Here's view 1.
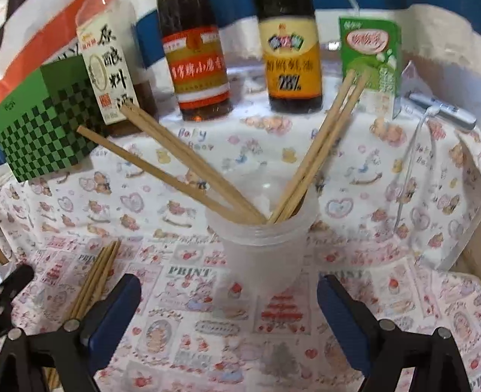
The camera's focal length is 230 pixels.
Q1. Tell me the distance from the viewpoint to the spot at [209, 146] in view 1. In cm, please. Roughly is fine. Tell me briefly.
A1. 23 centimeters from the camera.

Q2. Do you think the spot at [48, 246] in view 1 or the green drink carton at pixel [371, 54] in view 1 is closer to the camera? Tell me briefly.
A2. The green drink carton at pixel [371, 54] in view 1 is in front.

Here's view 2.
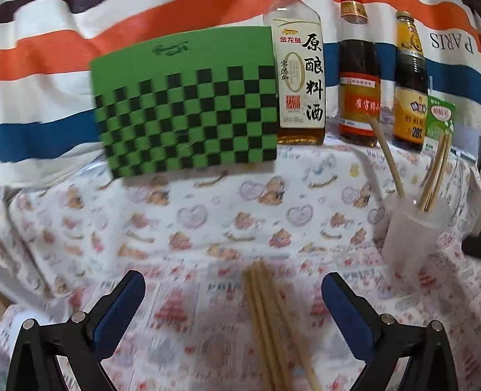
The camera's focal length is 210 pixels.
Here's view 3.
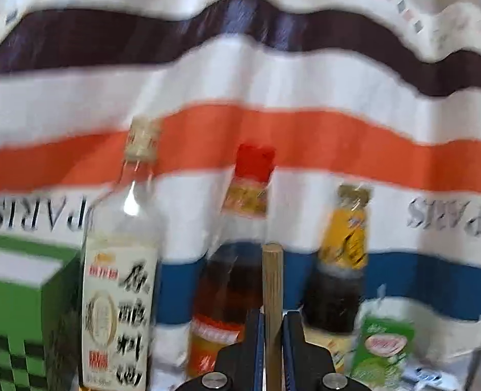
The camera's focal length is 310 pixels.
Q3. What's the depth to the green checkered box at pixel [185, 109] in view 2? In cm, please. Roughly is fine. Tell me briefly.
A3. 17 centimeters or so.

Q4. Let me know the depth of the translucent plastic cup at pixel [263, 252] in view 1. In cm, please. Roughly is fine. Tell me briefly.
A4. Its depth is about 17 centimeters.

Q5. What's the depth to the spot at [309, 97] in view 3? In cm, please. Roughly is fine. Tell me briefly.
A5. Close to 30 centimeters.

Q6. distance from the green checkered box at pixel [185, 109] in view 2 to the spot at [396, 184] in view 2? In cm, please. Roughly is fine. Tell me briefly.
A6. It comes to 24 centimeters.

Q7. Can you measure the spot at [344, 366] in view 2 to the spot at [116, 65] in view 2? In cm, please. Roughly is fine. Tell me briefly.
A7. Looks like 34 centimeters.

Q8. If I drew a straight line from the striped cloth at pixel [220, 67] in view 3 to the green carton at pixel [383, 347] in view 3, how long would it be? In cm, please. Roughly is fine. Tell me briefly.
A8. Roughly 34 centimeters in a straight line.

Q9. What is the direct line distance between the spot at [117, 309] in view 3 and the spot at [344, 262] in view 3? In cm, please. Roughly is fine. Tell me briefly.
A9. Somewhere around 20 centimeters.

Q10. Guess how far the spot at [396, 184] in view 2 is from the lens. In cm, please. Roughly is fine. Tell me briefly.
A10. The spot at [396, 184] in view 2 sits about 20 centimeters away.

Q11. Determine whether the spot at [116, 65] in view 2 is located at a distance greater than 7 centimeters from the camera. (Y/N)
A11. Y

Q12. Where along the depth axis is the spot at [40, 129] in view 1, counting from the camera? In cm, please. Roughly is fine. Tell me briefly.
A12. 19 centimeters.

